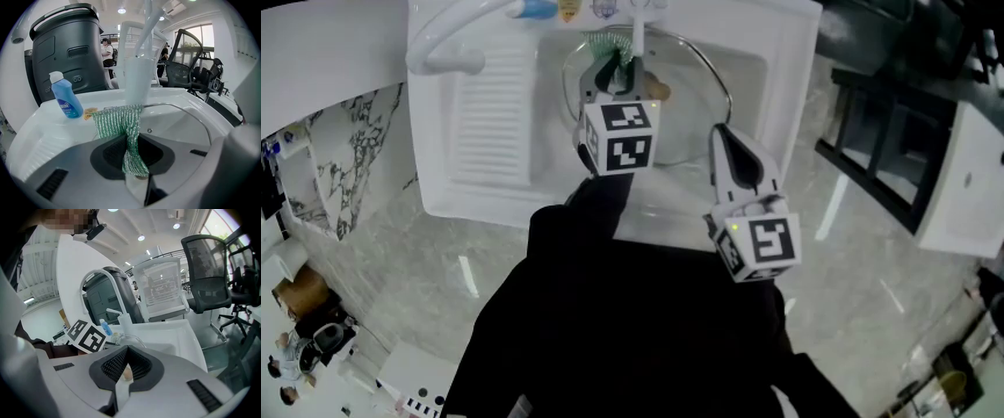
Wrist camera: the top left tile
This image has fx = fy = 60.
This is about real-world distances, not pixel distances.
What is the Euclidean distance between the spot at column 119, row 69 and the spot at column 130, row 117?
Roughly 44.1 cm in a straight line.
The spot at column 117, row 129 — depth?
10.2 cm from the camera.
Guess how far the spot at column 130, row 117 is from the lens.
10.5 cm from the camera.
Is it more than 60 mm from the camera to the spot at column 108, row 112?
yes
